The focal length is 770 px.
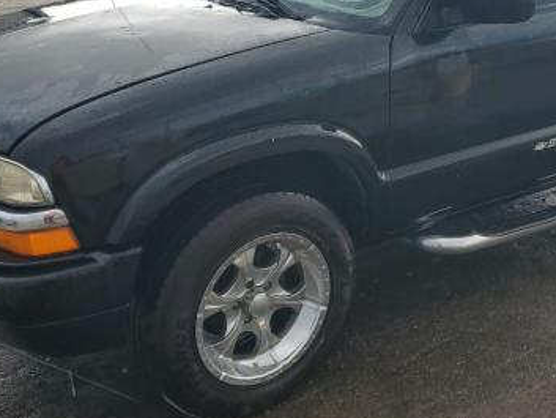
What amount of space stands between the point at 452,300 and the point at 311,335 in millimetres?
949

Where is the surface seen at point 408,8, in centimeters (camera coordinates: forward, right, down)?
(276, 48, -73)

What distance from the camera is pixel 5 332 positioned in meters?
2.41

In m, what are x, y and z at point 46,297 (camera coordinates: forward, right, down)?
(2.30, -0.66, 0.25)

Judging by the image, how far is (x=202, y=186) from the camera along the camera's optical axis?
251 centimetres

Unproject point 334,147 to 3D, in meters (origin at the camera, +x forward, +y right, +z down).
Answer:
(2.64, 0.20, -0.21)

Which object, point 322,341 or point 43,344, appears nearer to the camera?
point 43,344

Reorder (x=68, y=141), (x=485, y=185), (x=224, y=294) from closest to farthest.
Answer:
(x=68, y=141) → (x=224, y=294) → (x=485, y=185)

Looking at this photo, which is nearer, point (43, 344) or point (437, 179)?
point (43, 344)

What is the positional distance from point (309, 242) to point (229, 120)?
0.56 metres

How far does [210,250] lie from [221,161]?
280 mm

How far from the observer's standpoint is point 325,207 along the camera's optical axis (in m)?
2.75

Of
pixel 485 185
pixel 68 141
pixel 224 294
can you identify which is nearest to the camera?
pixel 68 141

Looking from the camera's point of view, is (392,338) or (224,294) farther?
(392,338)

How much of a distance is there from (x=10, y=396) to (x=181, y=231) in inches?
41.8

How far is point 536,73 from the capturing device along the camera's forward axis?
3.11 meters

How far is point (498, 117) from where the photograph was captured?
307 cm

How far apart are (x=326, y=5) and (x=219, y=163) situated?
884 millimetres

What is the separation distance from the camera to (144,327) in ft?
8.17

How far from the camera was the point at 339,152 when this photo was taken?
8.73ft

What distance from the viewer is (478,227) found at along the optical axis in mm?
3199

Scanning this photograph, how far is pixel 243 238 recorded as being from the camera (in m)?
2.53

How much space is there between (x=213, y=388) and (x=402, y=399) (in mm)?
704
